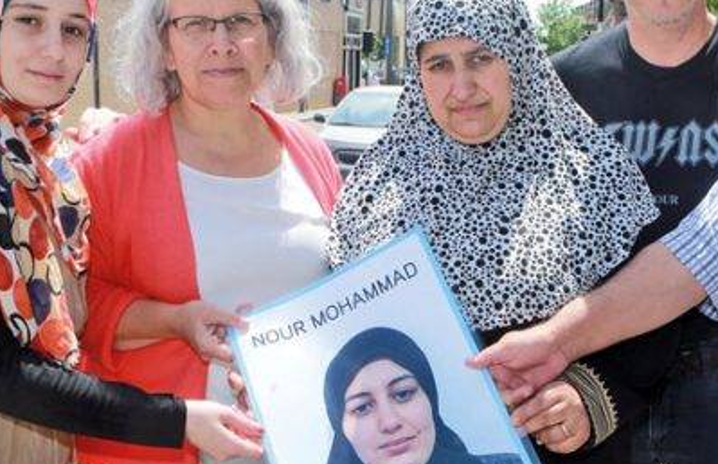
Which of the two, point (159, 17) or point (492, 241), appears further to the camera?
point (159, 17)

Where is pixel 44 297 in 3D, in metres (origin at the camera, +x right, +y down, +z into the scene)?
(-0.62, 0.13, 2.20)

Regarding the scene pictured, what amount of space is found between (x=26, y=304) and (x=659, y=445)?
1712 mm

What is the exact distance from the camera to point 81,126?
2.92 meters

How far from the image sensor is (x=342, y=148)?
13.5 m

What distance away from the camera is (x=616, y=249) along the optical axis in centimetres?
227

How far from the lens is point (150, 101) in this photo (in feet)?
8.70

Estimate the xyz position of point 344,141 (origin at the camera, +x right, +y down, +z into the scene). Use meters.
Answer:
(-0.17, -1.15, 13.74)

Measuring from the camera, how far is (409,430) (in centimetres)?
207

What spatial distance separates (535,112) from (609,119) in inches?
28.7

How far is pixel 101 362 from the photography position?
255cm

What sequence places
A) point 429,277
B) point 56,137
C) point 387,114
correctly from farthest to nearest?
point 387,114
point 56,137
point 429,277

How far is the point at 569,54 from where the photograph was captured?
3.20 m

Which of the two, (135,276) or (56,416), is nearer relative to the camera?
(56,416)

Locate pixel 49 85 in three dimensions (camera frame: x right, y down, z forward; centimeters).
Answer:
(-63, -30, 228)

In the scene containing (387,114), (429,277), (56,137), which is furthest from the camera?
(387,114)

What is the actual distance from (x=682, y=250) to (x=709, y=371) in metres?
0.74

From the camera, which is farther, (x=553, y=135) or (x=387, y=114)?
(x=387, y=114)

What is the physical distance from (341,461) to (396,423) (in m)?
0.13

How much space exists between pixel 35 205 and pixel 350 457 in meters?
0.82

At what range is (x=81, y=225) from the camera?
243 cm

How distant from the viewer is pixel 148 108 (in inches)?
105

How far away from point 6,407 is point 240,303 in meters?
0.58
